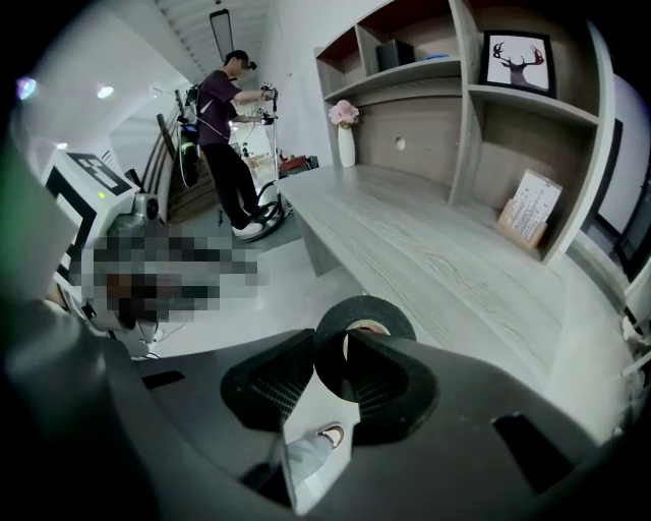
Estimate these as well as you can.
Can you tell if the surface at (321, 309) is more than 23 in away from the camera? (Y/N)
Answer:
Y
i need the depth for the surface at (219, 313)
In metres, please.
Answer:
roughly 1.027 m
